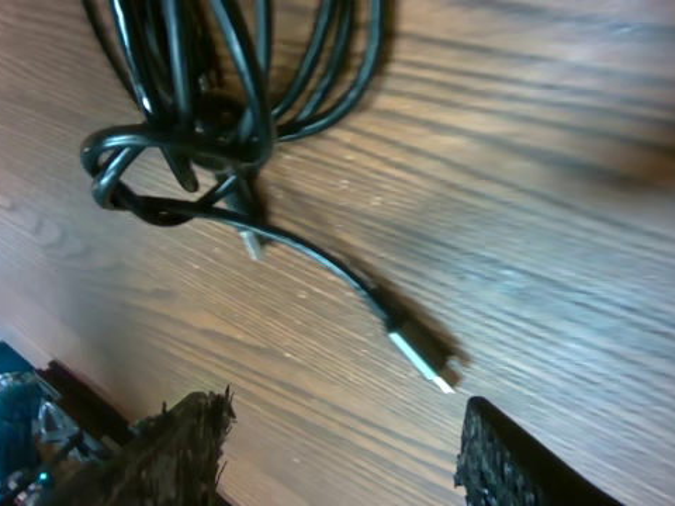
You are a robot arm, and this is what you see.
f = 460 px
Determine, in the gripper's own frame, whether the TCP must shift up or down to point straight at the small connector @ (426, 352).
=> down
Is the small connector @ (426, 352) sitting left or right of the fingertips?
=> right
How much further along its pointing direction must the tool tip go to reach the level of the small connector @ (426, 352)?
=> 2.3 in
